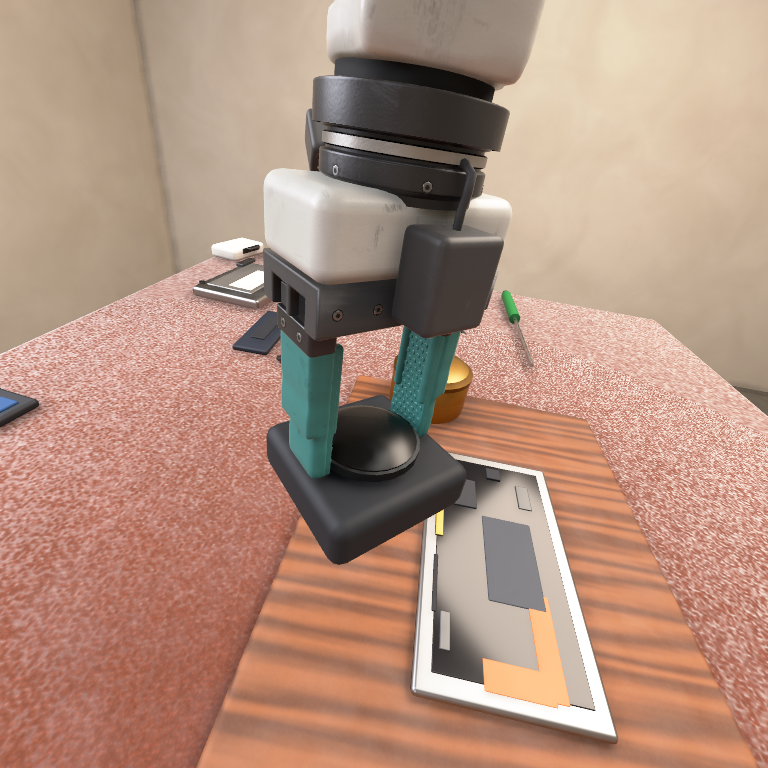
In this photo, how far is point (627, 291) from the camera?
2338 millimetres

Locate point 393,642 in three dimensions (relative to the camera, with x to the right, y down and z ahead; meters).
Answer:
(0.007, 0.194, 0.286)

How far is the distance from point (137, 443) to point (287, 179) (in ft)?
1.372

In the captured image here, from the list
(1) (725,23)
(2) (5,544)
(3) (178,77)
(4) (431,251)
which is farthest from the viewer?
(3) (178,77)

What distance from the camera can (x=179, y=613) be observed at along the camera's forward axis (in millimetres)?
296

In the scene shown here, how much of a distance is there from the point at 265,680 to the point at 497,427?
388mm

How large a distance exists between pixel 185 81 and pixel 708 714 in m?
2.973

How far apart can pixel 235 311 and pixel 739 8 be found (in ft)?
8.343

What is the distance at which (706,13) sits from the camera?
168.7 cm

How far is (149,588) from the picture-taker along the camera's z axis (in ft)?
1.011

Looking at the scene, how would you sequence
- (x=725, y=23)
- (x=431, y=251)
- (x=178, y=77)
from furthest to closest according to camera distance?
1. (x=178, y=77)
2. (x=725, y=23)
3. (x=431, y=251)

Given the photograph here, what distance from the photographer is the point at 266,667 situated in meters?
0.263

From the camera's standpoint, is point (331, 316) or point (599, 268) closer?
point (331, 316)

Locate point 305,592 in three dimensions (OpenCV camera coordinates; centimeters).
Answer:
(-6.3, 16.9, 30.8)

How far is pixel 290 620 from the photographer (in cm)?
29.0

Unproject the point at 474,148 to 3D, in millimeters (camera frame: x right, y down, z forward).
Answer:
(30, -77, 125)

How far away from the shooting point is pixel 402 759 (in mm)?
233

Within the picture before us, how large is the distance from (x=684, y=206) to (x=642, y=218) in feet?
0.660

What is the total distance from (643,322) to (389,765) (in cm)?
115.8

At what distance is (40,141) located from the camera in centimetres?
165.6

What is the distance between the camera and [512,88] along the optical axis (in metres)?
1.920

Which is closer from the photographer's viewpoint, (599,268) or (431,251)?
(431,251)

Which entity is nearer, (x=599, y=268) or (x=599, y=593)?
(x=599, y=593)
